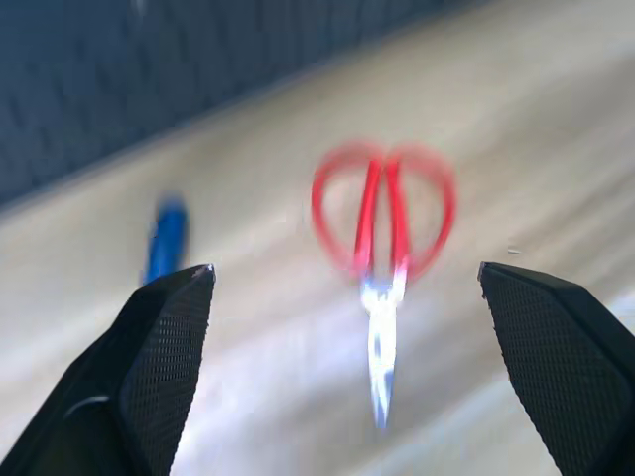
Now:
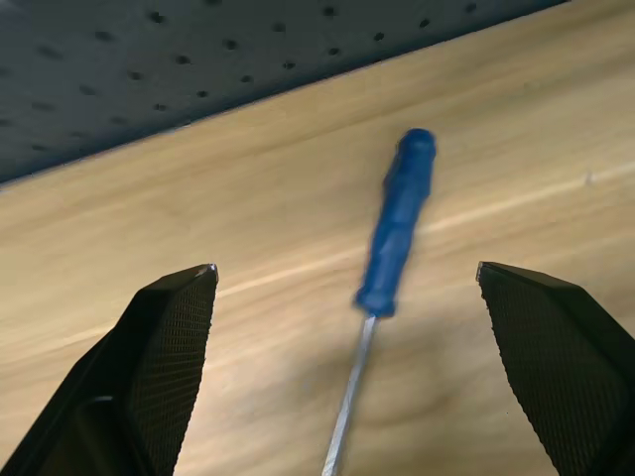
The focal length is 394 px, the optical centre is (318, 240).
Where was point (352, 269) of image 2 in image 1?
hidden
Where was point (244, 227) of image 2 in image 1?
[53, 309]
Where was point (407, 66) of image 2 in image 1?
[175, 159]
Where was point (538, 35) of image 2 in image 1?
[267, 123]
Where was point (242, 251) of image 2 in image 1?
[52, 329]
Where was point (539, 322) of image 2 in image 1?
on the gripper
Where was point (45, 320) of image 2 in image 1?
out of view
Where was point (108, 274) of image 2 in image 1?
out of view
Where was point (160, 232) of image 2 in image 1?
out of view
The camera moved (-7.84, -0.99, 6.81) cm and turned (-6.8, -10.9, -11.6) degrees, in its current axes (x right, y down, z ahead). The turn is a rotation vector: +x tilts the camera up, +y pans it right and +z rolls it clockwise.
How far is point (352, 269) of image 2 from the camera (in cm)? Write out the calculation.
Same point in image 1: hidden, so can't triangulate
Depth by eye ~ 17.9 cm
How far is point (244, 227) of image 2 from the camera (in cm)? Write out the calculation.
Same point in image 1: (53, 309)
Lens distortion: small
Without the rotation = (53, 309) rotated by (6.8, 10.9, 11.6) degrees = (148, 216)
Parallax in x = 148 - 244 = -96 px
Pixels from centre = 148 - 318 = -170 px
Depth = (focal length * move right - pixels from centre * move ahead) / parallax = (394 * (-7.84) - (-170) * 6.81) / (-96) = (-3088.96 - (-1157.7)) / (-96) = -1931.26 / (-96) = 20.1 cm
